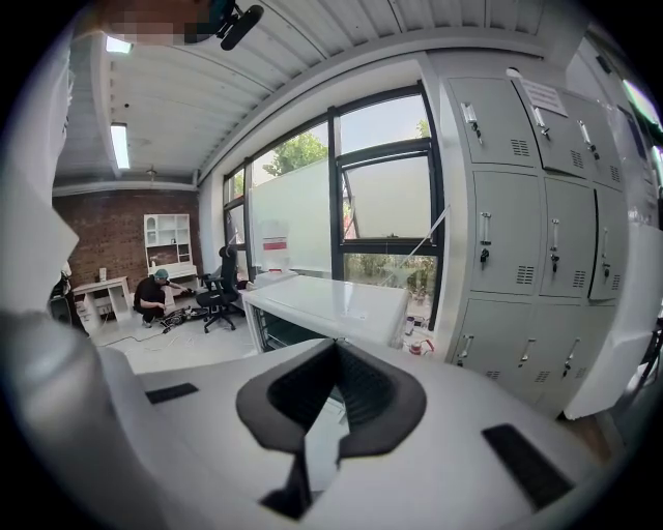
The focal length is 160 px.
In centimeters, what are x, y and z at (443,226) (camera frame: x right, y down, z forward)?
(81.8, -27.9, 101.4)

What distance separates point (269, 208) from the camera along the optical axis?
2.153m

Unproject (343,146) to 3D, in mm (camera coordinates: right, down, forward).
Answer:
(98, -1242, 1432)

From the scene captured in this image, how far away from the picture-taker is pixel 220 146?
2084 millimetres

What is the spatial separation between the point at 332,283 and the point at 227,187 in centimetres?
371.2

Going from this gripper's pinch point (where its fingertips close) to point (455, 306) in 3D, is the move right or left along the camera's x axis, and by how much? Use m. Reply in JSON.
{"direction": "right", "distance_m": 0.493}

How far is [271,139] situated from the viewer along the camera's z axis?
1859 mm

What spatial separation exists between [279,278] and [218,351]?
129.6cm

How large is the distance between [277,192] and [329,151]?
3.271 ft

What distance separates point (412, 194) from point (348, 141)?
87.9 centimetres

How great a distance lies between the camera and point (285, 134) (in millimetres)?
1770

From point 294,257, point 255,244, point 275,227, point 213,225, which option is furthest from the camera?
point 213,225

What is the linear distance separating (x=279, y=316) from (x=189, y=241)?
14.611ft

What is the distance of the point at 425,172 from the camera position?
3.673 ft

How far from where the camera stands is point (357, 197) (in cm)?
150.9

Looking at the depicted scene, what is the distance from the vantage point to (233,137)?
178.5cm

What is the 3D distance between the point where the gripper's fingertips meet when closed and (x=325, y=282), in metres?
0.436

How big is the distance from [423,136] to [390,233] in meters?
0.938

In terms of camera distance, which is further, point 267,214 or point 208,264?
point 208,264

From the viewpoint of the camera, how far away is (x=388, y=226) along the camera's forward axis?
1.405 m

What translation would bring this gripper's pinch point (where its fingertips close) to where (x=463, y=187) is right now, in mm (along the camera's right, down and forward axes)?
(476, -328, 333)

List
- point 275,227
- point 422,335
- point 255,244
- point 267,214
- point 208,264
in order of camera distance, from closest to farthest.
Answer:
point 422,335, point 275,227, point 267,214, point 255,244, point 208,264

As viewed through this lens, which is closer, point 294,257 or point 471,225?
point 471,225

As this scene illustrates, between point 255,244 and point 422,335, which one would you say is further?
point 255,244

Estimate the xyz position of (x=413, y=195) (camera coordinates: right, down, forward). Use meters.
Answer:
(0.697, -0.600, 1.222)

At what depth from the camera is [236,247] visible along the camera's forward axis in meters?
2.782

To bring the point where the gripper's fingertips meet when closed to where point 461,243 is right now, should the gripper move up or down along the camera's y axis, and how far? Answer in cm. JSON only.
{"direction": "up", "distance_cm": 13.1}
